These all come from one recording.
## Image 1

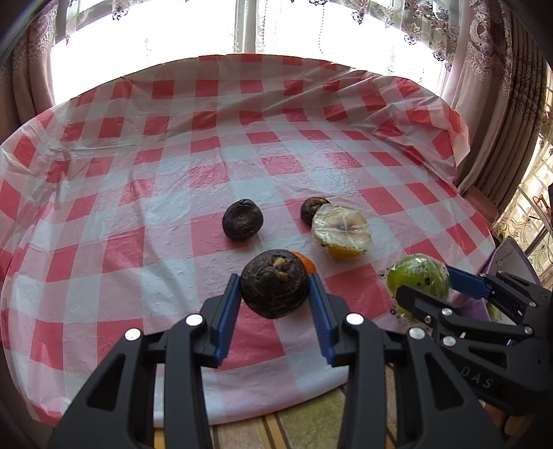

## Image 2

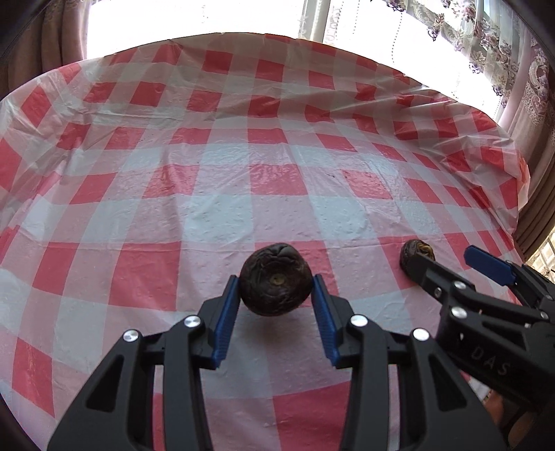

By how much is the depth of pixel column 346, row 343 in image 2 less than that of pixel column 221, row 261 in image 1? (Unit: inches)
5.1 in
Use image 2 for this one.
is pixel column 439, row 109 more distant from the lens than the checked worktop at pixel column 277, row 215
Yes
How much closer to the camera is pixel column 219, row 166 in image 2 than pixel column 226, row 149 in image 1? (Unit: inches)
4.7 in
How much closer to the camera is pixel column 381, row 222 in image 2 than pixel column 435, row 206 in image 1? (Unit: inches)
3.3 in
